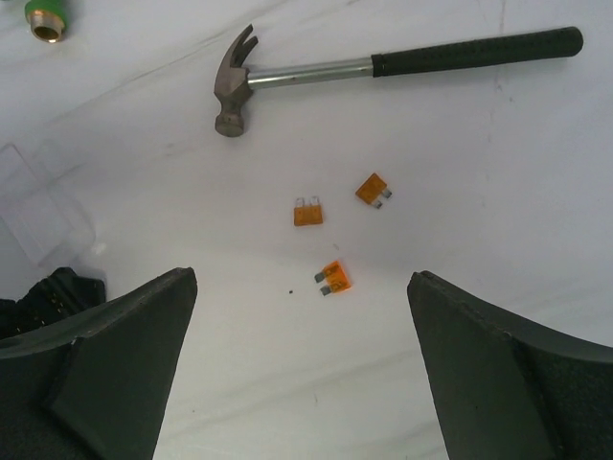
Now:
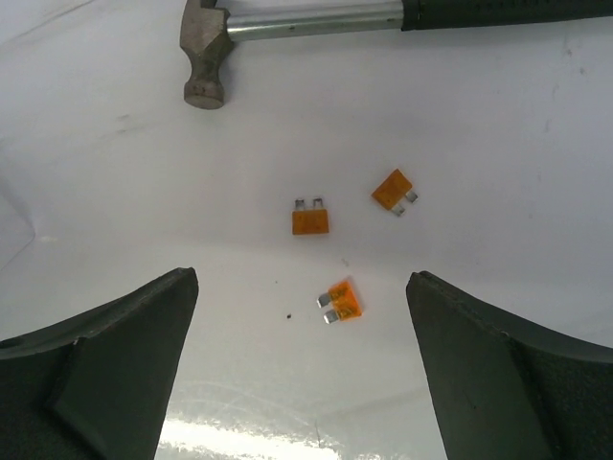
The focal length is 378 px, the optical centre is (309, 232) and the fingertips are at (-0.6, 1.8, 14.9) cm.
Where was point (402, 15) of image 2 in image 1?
[372, 66]
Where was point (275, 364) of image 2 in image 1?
[278, 334]
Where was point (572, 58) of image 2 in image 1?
[502, 92]
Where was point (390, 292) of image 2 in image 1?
[373, 269]
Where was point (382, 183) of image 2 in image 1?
[363, 184]
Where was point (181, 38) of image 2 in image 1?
[215, 87]
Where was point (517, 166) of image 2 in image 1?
[468, 170]
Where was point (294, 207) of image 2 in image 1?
[295, 204]
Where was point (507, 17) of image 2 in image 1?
[447, 64]
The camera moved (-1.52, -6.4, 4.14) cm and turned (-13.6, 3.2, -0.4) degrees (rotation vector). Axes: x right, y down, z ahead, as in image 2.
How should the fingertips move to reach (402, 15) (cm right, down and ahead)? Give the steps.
In image 1: (372, 66)
Lens distortion: small
Corrected for the turn = (372, 66) rotated by (13.6, -3.2, 0.4) degrees = (360, -53)
Disparity in y = -53 - 15 = -68 px
Pixels from centre = -53 - 232 = -285 px
Depth = (focal length * move down - pixels from centre * move ahead) / disparity = (378 * (-6.4) - (-285) * 4.14) / (-68) = (-2419.2 - (-1179.9)) / (-68) = -1239.3 / (-68) = 18.2 cm
Right of the camera ≈ 4.6 cm
Down from the camera ≈ -10.6 cm
From the fingertips = (right, down, depth) - fingertips = (4.6, -10.6, 18.2) - (-0.6, 1.8, 14.9) = (5.2, -12.4, 3.3) cm
Would closing now pinch that exact spot? no
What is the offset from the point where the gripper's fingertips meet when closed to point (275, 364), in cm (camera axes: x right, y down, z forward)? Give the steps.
In image 1: (278, 334)
Lens distortion: small
Corrected for the turn = (278, 334) rotated by (13.6, -3.2, 0.4) degrees = (258, 242)
Disparity in y = 242 - 364 = -122 px
Pixels from centre = 242 - 232 = 10 px
Depth = (focal length * move down - pixels from centre * move ahead) / disparity = (378 * (-6.4) - 10 * 4.14) / (-122) = (-2419.2 - 41.4) / (-122) = -2460.6 / (-122) = 20.2 cm
Right of the camera = (x - centre x) * depth / focal length = (275 - 309) * 20.2 / 378 = -1.8 cm
Down from the camera = (y - centre y) * depth / focal length = (364 - 232) * 20.2 / 378 = 7.1 cm
From the fingertips = (right, down, depth) - fingertips = (-1.8, 7.1, 20.2) - (-0.6, 1.8, 14.9) = (-1.2, 5.3, 5.3) cm
Would closing now pinch that exact spot? no
